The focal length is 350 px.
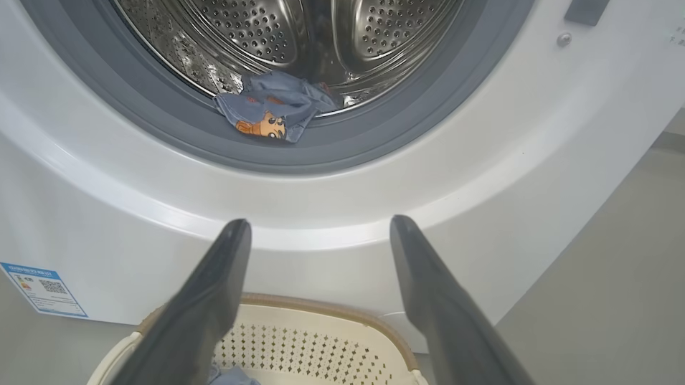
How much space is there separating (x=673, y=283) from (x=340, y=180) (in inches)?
28.32

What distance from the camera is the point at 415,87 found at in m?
0.263

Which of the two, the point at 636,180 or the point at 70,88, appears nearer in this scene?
the point at 70,88

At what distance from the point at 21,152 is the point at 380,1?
1.639 ft

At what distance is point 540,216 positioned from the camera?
30.7 cm

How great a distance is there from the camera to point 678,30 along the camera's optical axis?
7.88 inches

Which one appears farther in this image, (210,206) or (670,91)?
(210,206)

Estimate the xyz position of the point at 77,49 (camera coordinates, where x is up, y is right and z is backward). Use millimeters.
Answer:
(97, -182, -223)

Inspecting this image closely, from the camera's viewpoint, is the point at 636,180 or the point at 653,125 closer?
the point at 653,125

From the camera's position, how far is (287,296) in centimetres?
39.6

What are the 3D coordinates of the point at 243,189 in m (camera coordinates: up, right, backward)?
(0.003, -0.089, -0.312)

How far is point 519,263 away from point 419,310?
0.308 metres

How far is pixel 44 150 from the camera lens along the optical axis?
26.6cm

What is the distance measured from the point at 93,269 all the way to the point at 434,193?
0.352 m

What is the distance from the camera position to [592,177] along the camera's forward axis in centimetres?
27.8

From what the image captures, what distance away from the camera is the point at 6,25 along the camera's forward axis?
0.207 metres

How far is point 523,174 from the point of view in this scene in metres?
0.276

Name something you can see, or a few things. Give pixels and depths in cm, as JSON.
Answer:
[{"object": "drum", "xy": [374, 8], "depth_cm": 54.6}]
